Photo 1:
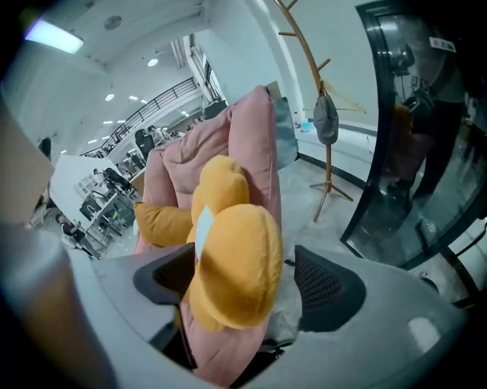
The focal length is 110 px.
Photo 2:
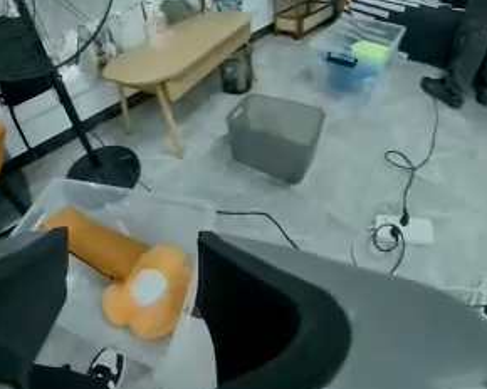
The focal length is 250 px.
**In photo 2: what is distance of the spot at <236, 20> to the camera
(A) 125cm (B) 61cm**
(A)

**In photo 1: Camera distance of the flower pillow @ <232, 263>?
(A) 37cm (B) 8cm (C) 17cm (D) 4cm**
(B)

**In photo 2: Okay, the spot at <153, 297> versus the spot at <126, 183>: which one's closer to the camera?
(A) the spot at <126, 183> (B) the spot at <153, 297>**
(B)

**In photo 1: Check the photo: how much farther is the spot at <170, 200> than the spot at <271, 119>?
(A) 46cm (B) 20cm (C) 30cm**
(C)

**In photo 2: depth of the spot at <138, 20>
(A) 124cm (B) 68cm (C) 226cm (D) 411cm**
(A)

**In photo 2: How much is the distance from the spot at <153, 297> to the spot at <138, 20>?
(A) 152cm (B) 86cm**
(A)

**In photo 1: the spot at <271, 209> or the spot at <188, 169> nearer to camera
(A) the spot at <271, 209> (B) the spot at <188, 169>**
(A)

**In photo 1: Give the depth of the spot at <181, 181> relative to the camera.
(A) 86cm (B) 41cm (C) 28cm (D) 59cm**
(B)

